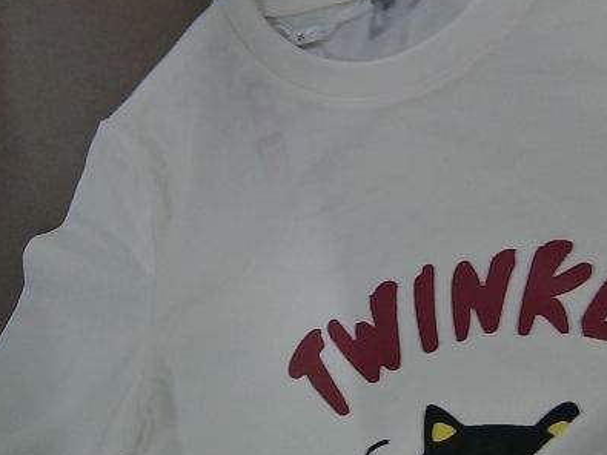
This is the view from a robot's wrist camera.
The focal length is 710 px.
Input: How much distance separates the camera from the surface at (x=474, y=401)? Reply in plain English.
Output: Roughly 14.0 in.
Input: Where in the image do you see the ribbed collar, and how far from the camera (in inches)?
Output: (x=369, y=53), 15.8 in
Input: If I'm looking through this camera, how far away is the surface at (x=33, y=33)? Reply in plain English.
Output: Maybe 20.6 in.
